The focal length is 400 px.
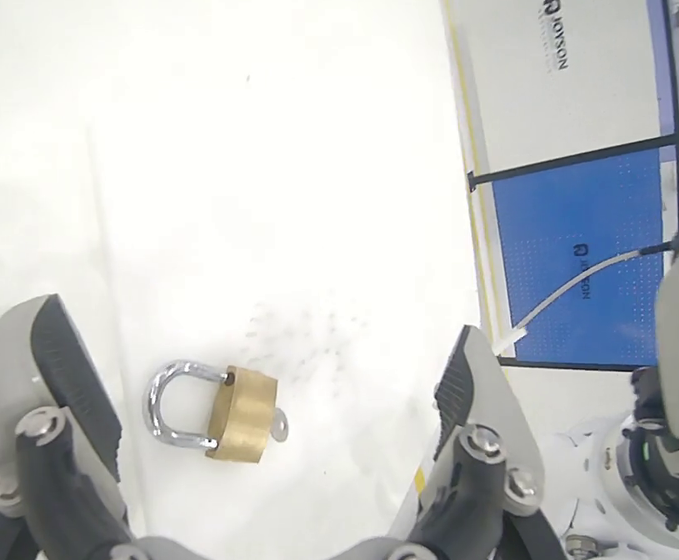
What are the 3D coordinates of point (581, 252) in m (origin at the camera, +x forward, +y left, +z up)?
(2.756, -1.522, 0.170)

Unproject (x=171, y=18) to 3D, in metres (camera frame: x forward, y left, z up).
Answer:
(0.179, 0.076, 0.120)

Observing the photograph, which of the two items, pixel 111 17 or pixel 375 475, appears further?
pixel 375 475

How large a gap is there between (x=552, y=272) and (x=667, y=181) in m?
0.788

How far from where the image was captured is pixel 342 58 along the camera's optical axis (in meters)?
0.309

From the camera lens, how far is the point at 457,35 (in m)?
2.678

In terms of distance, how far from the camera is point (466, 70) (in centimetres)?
273.4

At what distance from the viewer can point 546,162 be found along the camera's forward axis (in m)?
2.716

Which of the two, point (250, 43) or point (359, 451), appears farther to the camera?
point (359, 451)

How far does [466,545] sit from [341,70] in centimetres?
31.3

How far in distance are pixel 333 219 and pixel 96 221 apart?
0.559ft

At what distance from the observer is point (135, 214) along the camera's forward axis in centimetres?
15.8

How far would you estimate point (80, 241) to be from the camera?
13.8 centimetres

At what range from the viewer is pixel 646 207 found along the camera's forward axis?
2.486 metres

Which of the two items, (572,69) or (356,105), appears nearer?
(356,105)

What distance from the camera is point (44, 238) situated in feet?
0.415

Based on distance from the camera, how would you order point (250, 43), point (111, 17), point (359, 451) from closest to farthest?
1. point (111, 17)
2. point (250, 43)
3. point (359, 451)

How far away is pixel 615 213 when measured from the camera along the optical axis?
2585 millimetres

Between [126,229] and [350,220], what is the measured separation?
18.2cm

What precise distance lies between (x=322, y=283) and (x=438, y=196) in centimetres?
26.0

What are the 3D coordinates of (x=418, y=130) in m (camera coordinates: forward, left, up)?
(0.431, -0.078, 0.150)

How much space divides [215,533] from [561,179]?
296.0 centimetres

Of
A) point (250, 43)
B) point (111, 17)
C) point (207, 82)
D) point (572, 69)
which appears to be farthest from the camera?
point (572, 69)
